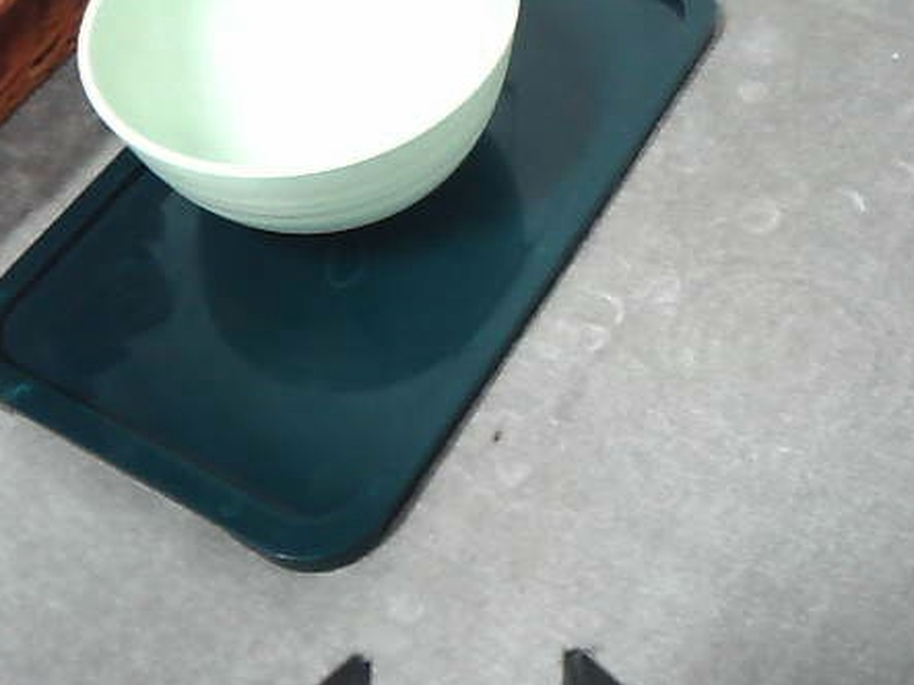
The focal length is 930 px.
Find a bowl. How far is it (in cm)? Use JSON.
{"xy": [302, 100], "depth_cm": 33.2}
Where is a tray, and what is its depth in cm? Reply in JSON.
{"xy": [277, 380], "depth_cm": 29.3}
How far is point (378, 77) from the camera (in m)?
0.33
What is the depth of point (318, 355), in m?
0.30
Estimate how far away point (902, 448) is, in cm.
27.0
